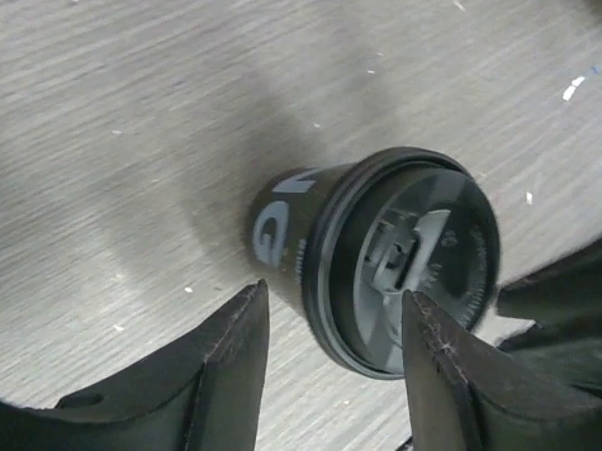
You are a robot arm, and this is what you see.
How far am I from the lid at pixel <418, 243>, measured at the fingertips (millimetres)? I estimate 58 mm.
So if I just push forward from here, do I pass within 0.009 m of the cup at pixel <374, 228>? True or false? False.
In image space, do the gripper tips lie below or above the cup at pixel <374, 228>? The gripper tips appear below the cup at pixel <374, 228> in the image.
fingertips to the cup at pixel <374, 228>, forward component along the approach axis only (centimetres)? About 4.0 cm along the axis.
